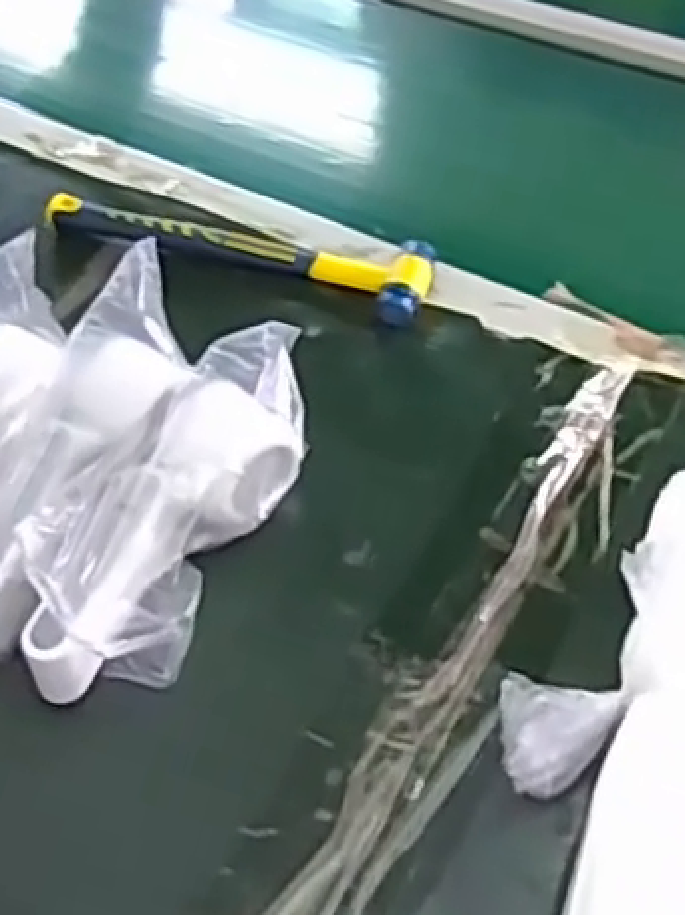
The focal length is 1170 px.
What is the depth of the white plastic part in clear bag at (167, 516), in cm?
53.7
